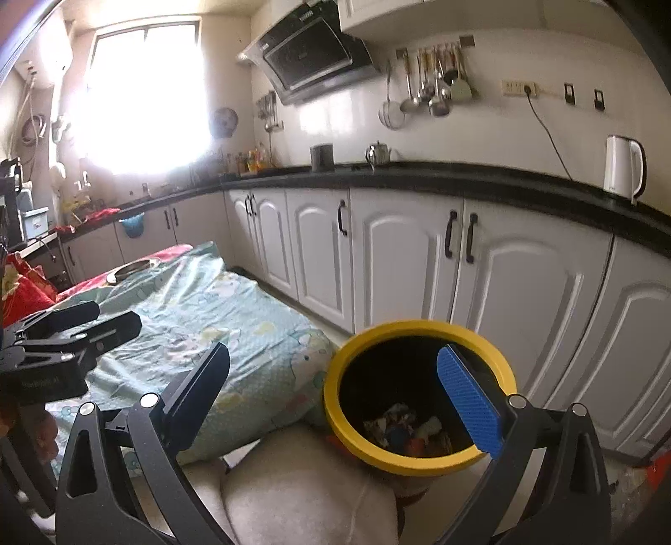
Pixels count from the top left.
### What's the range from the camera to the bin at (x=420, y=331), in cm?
42.6 cm

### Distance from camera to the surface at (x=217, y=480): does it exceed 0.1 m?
Yes

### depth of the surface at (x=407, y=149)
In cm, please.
119.0 cm

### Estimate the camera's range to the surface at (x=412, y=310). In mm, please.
808 mm

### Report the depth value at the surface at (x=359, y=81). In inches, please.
47.2 in

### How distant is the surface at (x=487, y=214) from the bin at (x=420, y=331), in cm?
34.2 cm

